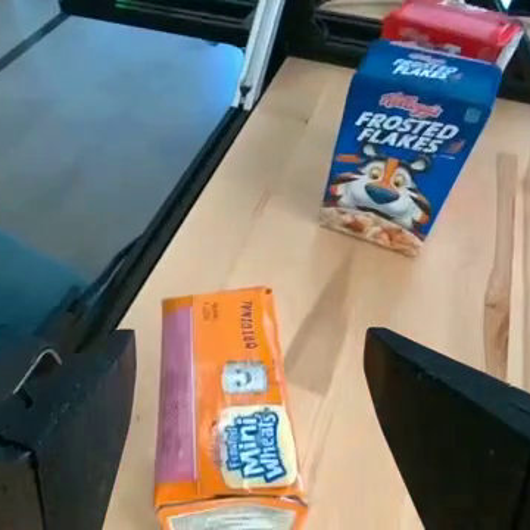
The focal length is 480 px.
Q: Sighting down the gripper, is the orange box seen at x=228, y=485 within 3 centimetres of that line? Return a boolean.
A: false
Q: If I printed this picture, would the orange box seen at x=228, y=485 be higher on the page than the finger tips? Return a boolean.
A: false
